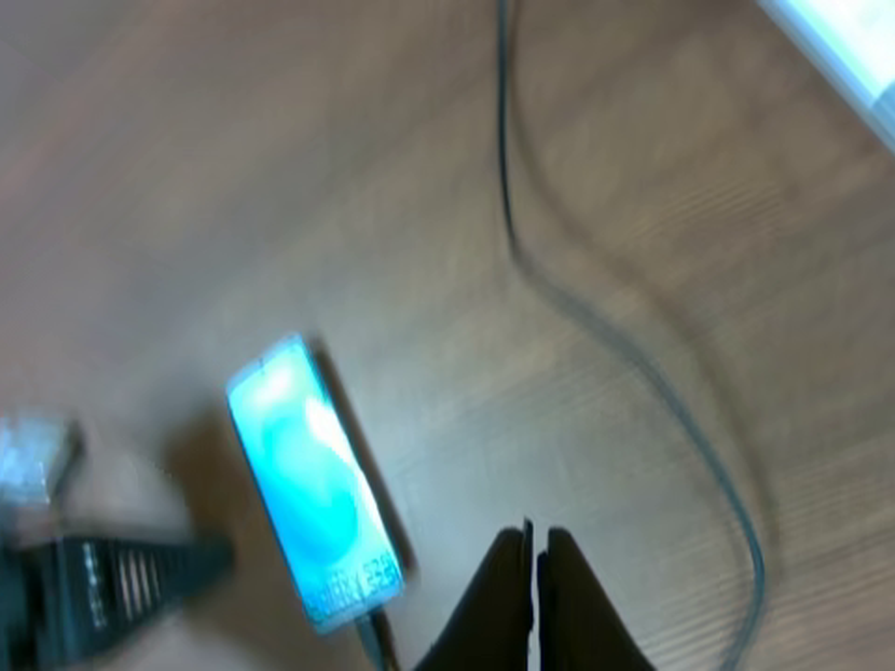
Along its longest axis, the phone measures 0.157 metres.
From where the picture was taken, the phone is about 0.338 metres away.
